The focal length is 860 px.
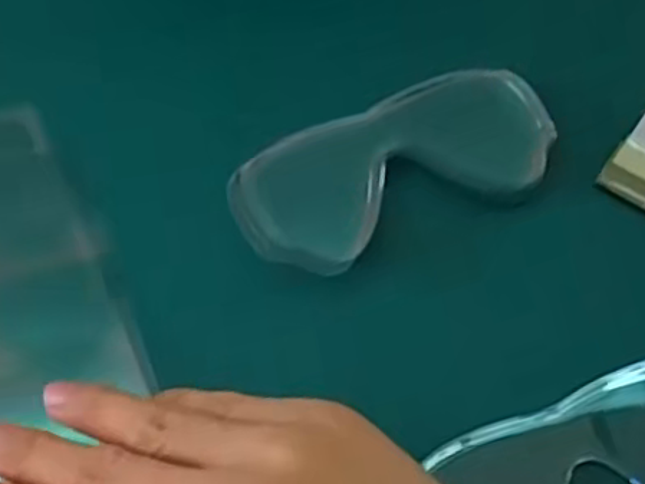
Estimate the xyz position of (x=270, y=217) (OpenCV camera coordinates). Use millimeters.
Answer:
(-21, -10, 360)

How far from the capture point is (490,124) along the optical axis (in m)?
0.373

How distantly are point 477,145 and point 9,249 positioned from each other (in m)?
0.208

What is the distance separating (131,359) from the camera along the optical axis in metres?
0.344

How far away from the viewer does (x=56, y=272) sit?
36.6 centimetres

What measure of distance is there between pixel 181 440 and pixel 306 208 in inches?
5.73

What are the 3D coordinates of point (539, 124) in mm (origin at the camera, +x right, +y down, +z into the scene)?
(97, -52, 377)

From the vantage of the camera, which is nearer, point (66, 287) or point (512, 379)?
point (66, 287)

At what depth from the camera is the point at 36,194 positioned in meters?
0.386

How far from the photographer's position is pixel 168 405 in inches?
9.92

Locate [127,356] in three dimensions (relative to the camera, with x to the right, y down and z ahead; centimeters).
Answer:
(-7.8, 4.6, 34.5)

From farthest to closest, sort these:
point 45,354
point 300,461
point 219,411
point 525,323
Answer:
1. point 525,323
2. point 45,354
3. point 219,411
4. point 300,461

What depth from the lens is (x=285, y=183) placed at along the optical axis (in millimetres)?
367

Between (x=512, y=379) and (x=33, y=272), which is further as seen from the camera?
(x=512, y=379)

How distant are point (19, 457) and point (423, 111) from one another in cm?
22.1

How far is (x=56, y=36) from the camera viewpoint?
21.09 inches

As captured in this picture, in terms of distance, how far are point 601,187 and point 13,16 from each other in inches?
14.04

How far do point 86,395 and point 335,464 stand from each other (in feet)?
0.277

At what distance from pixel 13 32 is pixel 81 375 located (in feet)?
0.869

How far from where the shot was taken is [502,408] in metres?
0.409

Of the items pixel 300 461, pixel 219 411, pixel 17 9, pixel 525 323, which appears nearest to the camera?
pixel 300 461

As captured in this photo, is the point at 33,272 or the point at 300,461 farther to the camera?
the point at 33,272

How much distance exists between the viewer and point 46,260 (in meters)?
0.369
